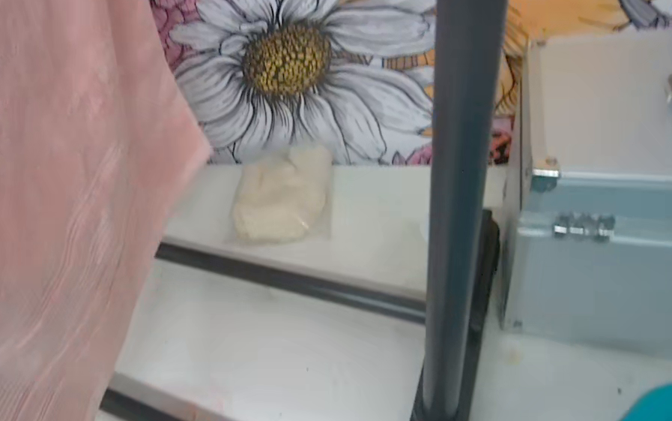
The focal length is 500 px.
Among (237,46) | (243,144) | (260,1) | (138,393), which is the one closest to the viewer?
(138,393)

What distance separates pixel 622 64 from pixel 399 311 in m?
0.237

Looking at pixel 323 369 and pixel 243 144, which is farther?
pixel 243 144

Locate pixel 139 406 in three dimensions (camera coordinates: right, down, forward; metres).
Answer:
(-0.170, 0.158, 0.408)

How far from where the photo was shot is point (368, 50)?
540mm

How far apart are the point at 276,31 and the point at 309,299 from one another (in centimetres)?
26.6

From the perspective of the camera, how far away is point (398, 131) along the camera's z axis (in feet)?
1.981

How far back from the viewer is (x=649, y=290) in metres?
0.393

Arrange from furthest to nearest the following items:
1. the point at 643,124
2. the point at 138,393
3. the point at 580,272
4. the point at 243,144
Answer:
the point at 243,144, the point at 138,393, the point at 580,272, the point at 643,124

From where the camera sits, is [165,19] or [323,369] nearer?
[323,369]

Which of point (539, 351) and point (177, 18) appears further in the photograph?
point (177, 18)

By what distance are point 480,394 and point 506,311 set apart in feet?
0.216

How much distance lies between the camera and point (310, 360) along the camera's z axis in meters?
0.448

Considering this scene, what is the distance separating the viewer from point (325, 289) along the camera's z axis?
1.599 ft

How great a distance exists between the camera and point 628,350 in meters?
0.440

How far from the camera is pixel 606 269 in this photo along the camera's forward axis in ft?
1.276

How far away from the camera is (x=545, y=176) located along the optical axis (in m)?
0.350

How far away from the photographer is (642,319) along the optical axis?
41.4 cm

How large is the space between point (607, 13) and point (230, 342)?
16.63 inches

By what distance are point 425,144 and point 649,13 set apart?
21.4 centimetres

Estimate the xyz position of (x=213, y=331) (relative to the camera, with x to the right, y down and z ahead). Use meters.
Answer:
(-0.121, 0.109, 0.473)

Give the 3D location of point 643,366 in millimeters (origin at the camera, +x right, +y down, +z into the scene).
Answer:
(217, 107, 433)

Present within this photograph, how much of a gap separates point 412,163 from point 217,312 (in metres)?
0.285
